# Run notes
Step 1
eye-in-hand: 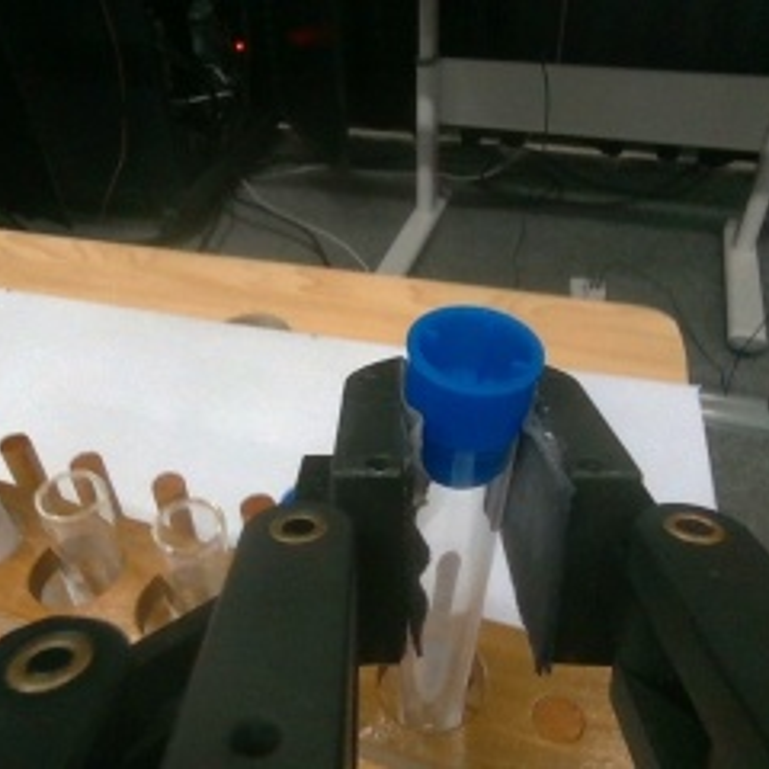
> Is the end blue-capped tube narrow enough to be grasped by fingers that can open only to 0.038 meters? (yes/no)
Yes
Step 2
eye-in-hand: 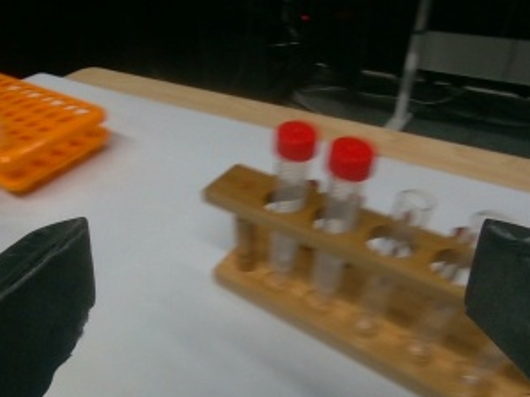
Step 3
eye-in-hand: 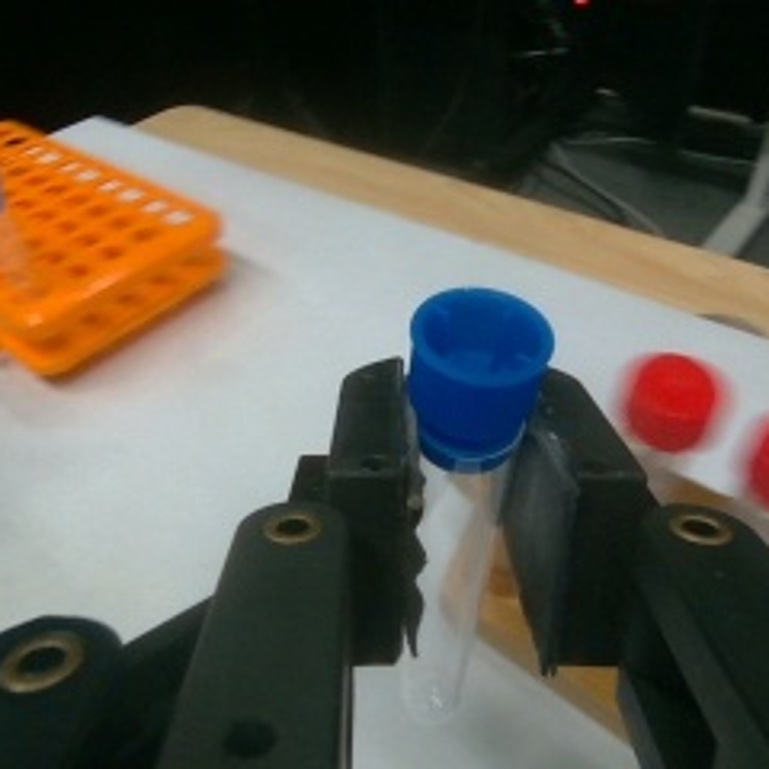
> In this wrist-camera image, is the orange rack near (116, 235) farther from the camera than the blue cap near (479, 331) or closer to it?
farther
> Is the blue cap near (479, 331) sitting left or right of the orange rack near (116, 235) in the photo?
right
